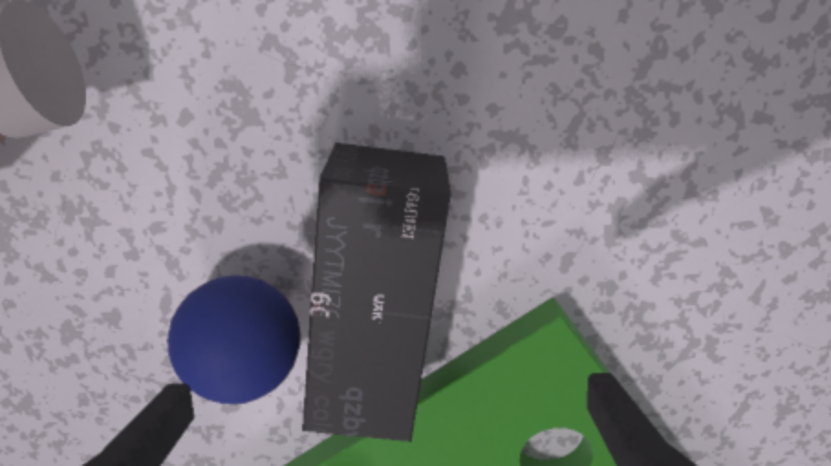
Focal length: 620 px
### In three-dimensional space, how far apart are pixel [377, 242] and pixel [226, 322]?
5 centimetres.

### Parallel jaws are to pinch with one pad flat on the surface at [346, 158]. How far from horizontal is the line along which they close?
0 deg.

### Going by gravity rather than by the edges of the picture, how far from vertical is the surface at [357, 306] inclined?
90 deg.

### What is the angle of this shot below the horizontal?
68 deg.

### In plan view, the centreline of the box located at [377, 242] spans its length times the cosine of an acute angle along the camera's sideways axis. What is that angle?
83 deg.

